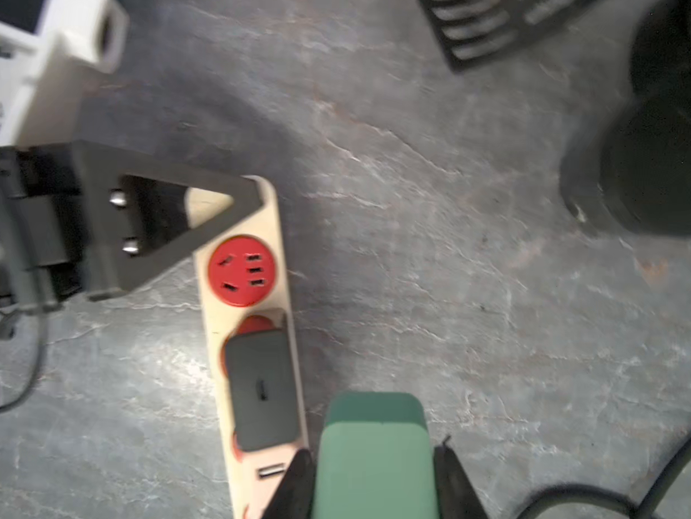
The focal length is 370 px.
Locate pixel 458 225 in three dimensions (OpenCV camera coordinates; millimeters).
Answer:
(73, -21, 236)

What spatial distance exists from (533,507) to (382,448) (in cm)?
21.7

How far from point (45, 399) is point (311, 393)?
0.19 m

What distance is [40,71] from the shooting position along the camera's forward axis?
173mm

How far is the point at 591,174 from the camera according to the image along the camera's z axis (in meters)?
0.19

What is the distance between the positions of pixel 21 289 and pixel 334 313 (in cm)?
15.3

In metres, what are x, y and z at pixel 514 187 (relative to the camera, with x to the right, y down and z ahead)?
(0.107, -0.042, 0.231)

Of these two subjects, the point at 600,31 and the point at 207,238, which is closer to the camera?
the point at 207,238

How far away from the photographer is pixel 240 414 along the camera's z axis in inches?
6.74

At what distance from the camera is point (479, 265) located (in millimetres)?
236

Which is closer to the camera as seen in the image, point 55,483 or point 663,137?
point 663,137

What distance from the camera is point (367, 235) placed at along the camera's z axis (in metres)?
0.24

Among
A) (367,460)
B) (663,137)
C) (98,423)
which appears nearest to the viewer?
(367,460)

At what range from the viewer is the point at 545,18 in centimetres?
22.0

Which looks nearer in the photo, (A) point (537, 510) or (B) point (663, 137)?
(B) point (663, 137)

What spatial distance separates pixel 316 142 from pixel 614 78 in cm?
18.7

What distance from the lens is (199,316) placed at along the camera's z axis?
10.09 inches

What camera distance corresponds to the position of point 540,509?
23.4cm

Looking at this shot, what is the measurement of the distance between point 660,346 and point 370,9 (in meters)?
0.27

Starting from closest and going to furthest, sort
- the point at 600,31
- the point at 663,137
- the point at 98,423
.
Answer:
1. the point at 663,137
2. the point at 600,31
3. the point at 98,423

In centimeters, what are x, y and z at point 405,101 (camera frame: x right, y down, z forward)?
(3.9, -9.3, 23.5)

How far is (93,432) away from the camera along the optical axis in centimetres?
26.9
